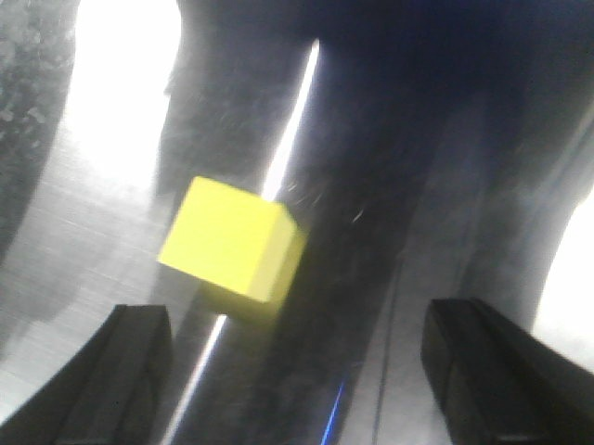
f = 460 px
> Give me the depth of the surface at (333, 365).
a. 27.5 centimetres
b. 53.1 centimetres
a.
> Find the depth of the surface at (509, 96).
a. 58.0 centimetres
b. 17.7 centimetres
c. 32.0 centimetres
c.
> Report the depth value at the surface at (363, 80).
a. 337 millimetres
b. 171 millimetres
a.
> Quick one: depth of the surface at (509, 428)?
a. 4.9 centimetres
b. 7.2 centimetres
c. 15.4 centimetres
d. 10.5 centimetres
b.
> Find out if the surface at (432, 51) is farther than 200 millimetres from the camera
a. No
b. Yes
b.
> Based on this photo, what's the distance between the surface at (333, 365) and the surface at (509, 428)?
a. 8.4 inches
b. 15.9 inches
a.
